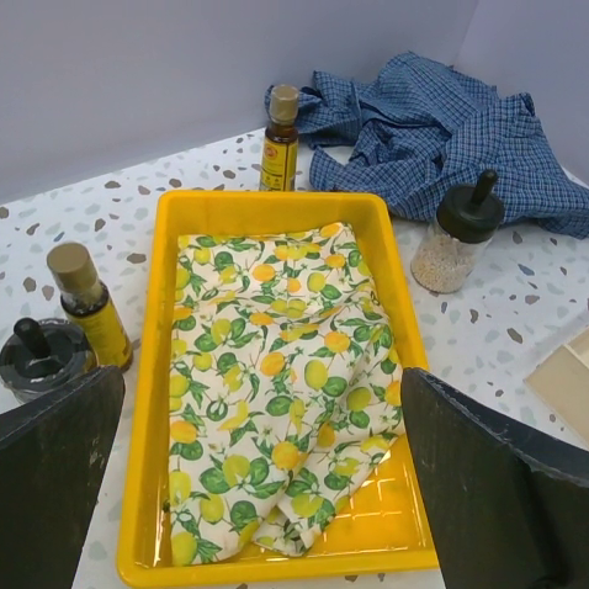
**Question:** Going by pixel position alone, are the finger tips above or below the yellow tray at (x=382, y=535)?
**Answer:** above

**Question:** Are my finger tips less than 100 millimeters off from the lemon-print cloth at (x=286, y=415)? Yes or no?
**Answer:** no

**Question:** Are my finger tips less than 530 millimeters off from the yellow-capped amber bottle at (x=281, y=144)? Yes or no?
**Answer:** yes

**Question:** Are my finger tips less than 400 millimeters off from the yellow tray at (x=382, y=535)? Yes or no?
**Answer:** yes

